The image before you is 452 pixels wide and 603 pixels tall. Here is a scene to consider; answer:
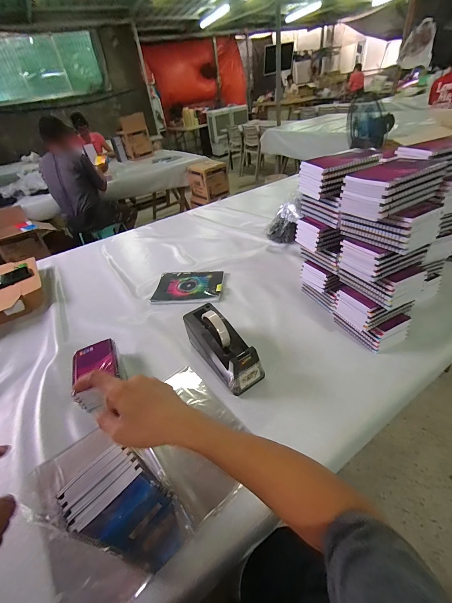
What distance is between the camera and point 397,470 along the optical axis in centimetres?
105.8

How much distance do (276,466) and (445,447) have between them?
1276mm

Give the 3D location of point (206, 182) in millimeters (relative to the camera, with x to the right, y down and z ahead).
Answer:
(-168, -1016, 2256)

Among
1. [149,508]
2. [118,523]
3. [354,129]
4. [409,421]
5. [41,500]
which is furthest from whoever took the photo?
[354,129]

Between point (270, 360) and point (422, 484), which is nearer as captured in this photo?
point (270, 360)

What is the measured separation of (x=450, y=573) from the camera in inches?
33.00

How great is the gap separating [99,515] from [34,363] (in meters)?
0.493

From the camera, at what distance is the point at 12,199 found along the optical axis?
2033mm

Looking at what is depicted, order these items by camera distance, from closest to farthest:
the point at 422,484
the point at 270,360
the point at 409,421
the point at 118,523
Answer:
1. the point at 118,523
2. the point at 270,360
3. the point at 422,484
4. the point at 409,421

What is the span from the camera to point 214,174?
7.262ft

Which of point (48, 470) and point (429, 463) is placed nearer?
point (48, 470)

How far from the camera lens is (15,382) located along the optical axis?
2.048ft

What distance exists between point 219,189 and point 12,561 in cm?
233.7

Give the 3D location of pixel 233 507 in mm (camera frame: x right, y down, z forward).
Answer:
(11, 301, 386)

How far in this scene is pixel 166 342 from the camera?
670 mm

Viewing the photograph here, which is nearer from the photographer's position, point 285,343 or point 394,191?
point 394,191

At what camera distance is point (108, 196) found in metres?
2.038

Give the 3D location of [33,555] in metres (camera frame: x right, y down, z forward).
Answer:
(-0.270, 0.356, 0.370)

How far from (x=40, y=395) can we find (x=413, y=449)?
136.8 cm

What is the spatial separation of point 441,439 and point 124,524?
1.341 m

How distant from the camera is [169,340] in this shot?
2.211 ft

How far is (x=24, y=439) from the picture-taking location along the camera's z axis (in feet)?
1.655

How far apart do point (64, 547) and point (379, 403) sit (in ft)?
1.756
